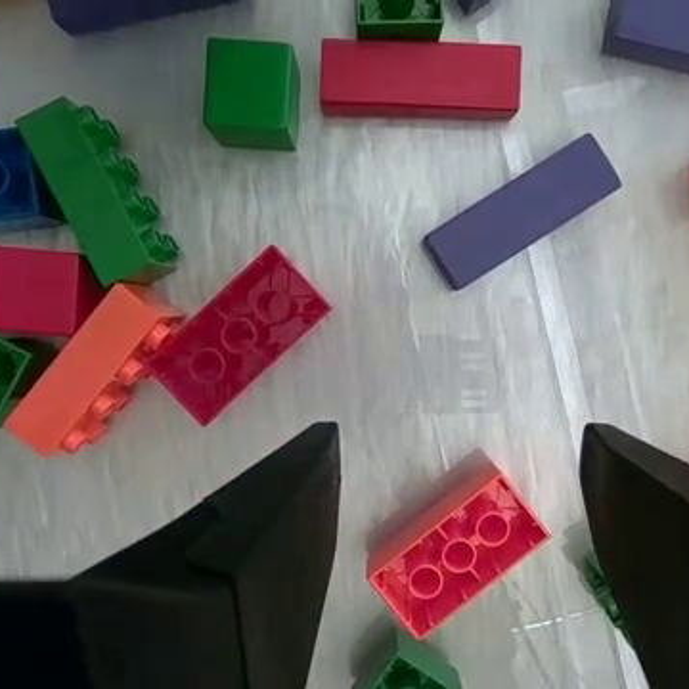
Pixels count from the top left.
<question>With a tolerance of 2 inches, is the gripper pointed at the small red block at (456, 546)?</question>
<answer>No</answer>
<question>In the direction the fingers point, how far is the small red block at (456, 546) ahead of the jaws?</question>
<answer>Approximately 3.8 inches</answer>
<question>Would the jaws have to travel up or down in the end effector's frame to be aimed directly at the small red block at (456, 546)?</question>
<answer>Down</answer>
